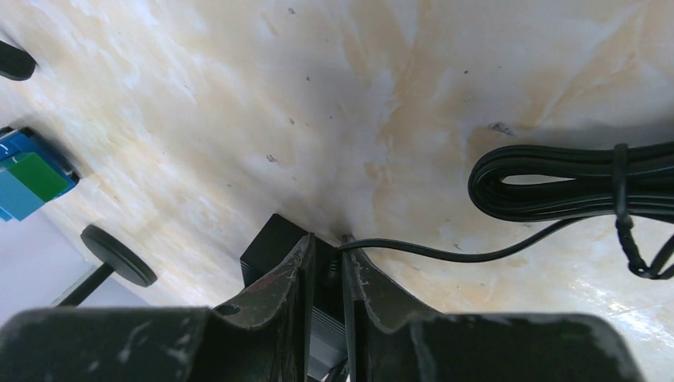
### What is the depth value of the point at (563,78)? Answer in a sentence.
From the viewpoint of this photo, the point at (563,78) is 6.7 cm away.

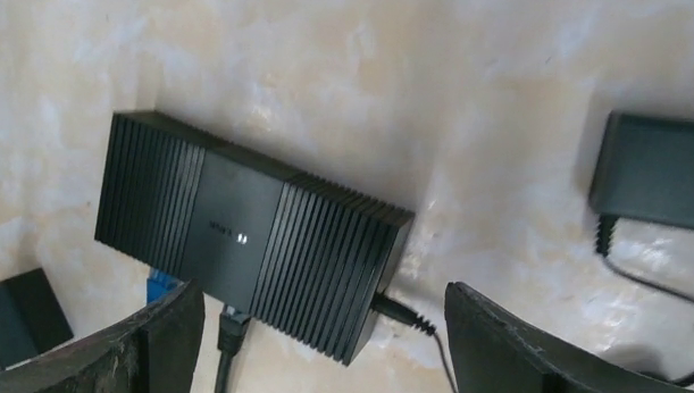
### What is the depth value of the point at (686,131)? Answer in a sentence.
From the viewpoint of this photo, the point at (686,131) is 15.4 cm away.

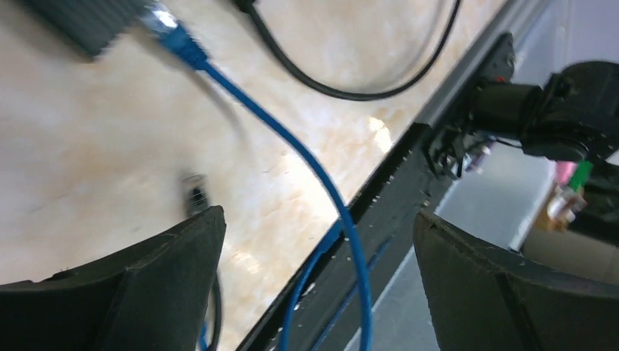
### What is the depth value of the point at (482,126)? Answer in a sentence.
From the viewpoint of this photo, the point at (482,126) is 36.9 cm away.

